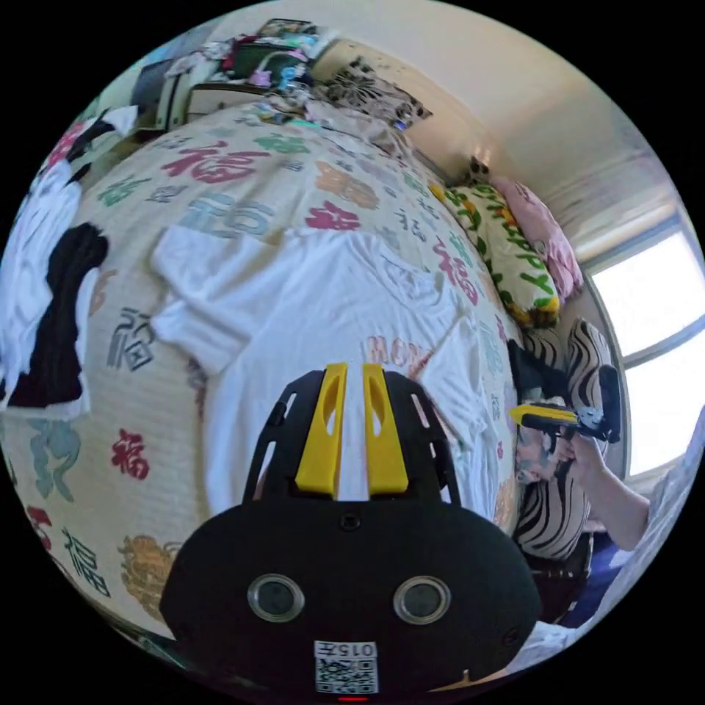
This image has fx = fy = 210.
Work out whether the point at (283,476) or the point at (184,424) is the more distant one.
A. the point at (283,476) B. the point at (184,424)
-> B.
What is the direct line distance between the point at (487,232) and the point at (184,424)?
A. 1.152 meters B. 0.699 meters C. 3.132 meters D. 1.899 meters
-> A.
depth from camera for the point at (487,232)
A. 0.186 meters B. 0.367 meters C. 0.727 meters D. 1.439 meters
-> C.
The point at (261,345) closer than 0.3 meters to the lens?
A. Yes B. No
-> A.
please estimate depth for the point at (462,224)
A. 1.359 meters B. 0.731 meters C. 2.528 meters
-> B.
